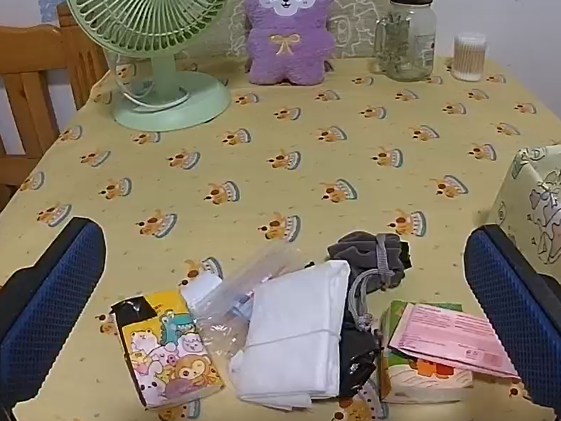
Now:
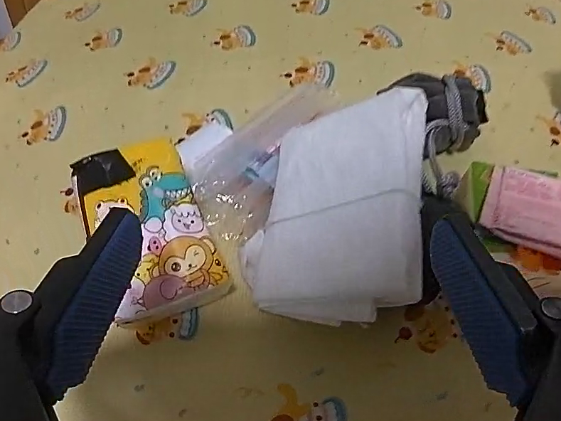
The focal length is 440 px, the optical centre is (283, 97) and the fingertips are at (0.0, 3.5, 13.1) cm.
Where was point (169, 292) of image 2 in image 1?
[182, 389]
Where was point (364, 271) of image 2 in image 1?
[302, 378]
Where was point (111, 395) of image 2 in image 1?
out of view
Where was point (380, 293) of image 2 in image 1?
[312, 391]
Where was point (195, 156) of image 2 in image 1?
[196, 299]
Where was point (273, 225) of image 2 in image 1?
[249, 347]
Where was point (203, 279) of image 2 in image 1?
[204, 380]
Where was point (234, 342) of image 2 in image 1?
[224, 420]
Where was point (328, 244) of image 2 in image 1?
[282, 361]
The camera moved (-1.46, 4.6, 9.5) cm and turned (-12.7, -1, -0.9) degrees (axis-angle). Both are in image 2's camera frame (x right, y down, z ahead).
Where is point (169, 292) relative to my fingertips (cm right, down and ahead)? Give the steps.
In image 1: (182, 389)
Lens distortion: too large to triangulate
Depth by eye: about 15.1 cm
Right of the camera: about -4.3 cm
Down from the camera: about 7.4 cm
Offset = (right, down, depth) - fingertips = (-4.3, 7.4, 15.1) - (0.0, 3.5, 13.1) = (-4.3, 3.9, 2.0) cm
Between the fingers? no
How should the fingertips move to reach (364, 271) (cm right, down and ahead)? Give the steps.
In image 1: (302, 378)
Lens distortion: large, but it has little effect on this depth
Corrected for the turn = (302, 378) rotated by (12.7, 1, 0.9) degrees = (304, 256)
Shift in x = 304 - 364 = -60 px
Pixels from centre = 304 - 283 = 21 px
Depth = (focal length * move right - pixels from centre * move ahead) / shift = (440 * (-1.46) - 21 * 9.5) / (-60) = (-642.4 - 199.5) / (-60) = -841.9 / (-60) = 14.0 cm
Right of the camera: about 2.8 cm
Down from the camera: about 5.9 cm
Offset = (right, down, depth) - fingertips = (2.8, 5.9, 14.0) - (0.0, 3.5, 13.1) = (2.8, 2.4, 0.9) cm
Between the fingers? no
